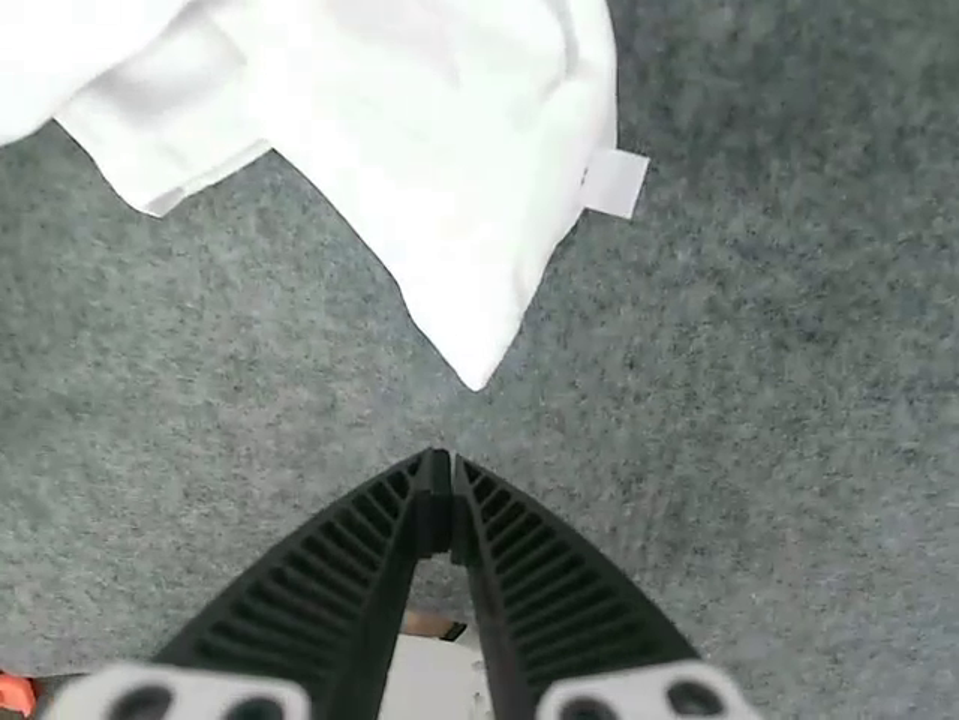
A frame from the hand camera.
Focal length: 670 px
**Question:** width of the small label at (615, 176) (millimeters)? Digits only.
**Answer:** 17

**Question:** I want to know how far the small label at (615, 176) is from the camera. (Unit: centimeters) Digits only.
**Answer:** 19.3

